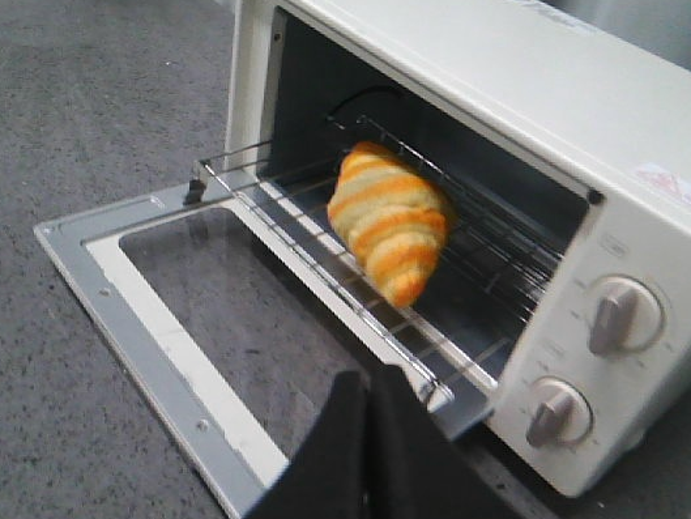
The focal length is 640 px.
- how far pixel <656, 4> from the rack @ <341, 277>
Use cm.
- 34 centimeters
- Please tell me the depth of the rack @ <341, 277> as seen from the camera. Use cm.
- 45 centimeters
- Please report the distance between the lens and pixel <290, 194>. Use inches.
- 20 inches
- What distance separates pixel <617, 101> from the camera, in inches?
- 14 inches
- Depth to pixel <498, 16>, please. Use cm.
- 45 centimeters
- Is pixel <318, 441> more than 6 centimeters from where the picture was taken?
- yes
